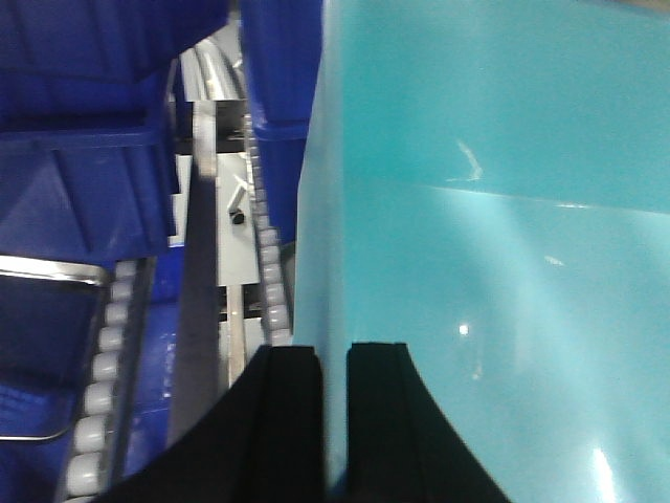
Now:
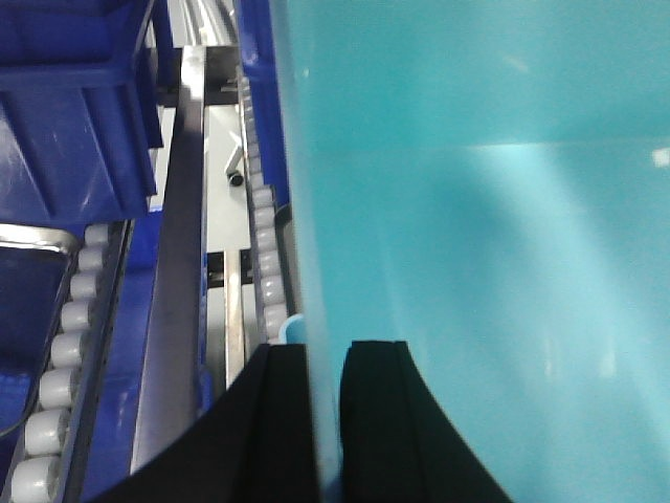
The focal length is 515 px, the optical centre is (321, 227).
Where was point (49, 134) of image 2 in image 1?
[91, 184]
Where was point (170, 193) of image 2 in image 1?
[190, 231]
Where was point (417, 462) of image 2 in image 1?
on the gripper
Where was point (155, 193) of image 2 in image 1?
[175, 232]
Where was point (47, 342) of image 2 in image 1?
[87, 361]
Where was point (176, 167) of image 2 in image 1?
[194, 208]
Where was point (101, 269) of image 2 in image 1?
[130, 299]
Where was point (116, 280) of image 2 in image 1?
[142, 310]
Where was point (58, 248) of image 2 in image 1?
[92, 281]
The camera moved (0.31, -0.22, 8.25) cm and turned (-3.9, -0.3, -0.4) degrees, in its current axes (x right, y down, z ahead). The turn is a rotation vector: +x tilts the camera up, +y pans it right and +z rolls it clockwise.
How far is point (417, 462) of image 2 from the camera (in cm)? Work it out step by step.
Match in image 1: it moves with the camera, so can't triangulate
Depth ≈ 7.5 cm
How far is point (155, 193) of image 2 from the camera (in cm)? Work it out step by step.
Match in image 1: (175, 232)
Lens distortion: small
With the camera's turn undone = (175, 232) rotated by (3.9, 0.3, 0.4) degrees = (178, 196)
Parallax in x = 178 - 155 = 23 px
Pixels from centre = 178 - 321 = -143 px
Depth = (focal length * move right - pixels from centre * move ahead) / parallax = (515 * 0.31 - (-143) * 8.25) / 23 = (159.65 - (-1179.75)) / 23 = 1339.4 / 23 = 58.2 cm
